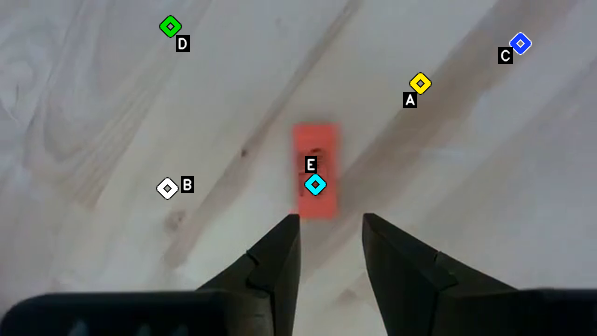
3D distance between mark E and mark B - 8.0cm
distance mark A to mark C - 4.3cm
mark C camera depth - 12.6cm
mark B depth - 16.0cm
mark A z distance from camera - 13.4cm
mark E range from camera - 14.6cm
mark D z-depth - 13.3cm
